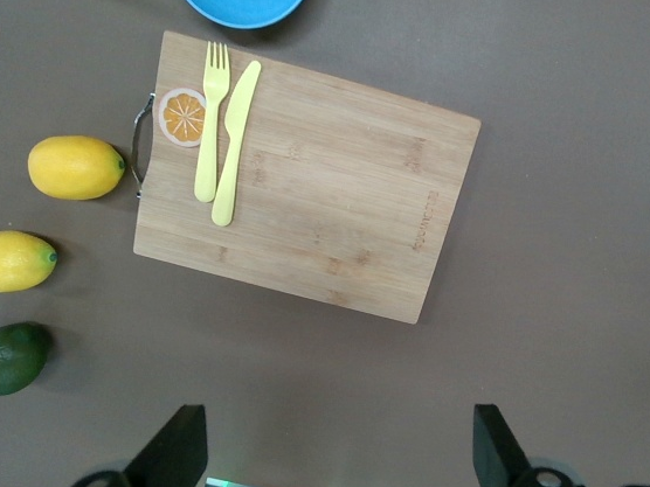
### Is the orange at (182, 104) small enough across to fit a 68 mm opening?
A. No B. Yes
B. Yes

